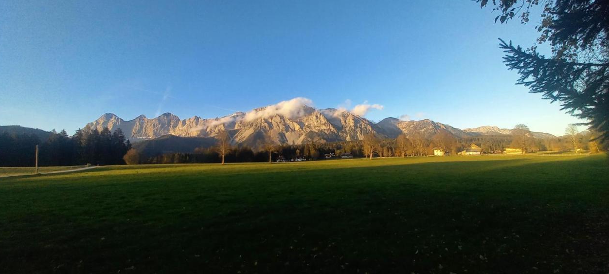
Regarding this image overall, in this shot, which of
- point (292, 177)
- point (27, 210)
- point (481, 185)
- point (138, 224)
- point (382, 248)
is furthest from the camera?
point (292, 177)

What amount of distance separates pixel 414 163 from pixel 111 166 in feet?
249

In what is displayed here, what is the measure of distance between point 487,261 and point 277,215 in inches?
337

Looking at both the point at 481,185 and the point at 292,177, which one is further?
the point at 292,177

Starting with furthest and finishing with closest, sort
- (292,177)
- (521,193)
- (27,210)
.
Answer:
(292,177), (521,193), (27,210)

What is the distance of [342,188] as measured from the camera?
73.1 ft

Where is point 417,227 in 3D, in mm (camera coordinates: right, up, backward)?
(4467, -3561, -10703)

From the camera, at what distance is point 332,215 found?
13025 mm

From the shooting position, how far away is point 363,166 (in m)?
58.2

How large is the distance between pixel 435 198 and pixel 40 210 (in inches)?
907

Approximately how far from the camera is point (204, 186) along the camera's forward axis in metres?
26.0

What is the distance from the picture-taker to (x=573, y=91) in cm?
820

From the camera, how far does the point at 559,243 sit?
8.51 m

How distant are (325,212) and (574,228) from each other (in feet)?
31.4

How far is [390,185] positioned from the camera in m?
23.8

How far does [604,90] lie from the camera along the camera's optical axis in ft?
25.2

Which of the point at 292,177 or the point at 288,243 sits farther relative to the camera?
the point at 292,177

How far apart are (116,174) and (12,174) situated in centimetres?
2460

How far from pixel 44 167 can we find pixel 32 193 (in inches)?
2372

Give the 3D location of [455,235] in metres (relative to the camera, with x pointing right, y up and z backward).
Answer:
(5.33, -3.49, -9.54)

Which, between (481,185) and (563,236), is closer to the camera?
(563,236)

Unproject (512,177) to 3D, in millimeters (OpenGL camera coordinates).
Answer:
(22023, -4244, -28465)

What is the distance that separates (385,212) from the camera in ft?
43.8
